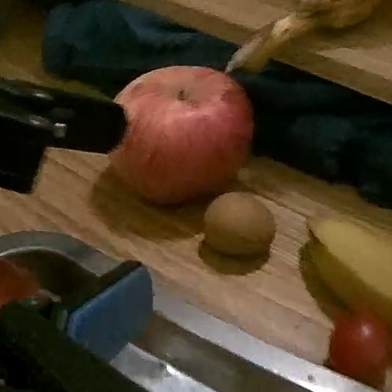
### How far does the small brown fruit at (239,224) lie from the point of view of this shot?
A. 4.5 inches
B. 17.3 inches
C. 33.9 inches
D. 8.8 inches
D.

### How far does the metal tray at (189,363) lie from the point of view of this shot?
A. 3.7 inches
B. 1.9 inches
C. 0.9 inches
D. 7.5 inches
D.

### How far does point (316,117) lie from the point of view of this shot?
A. 10.0 inches
B. 2.4 inches
C. 4.9 inches
D. 1.2 inches
A.

### How far does the cherry tomato at (360,345) lie from the point of view of this shot?
A. 3.9 inches
B. 7.1 inches
C. 1.2 inches
D. 2.1 inches
B.

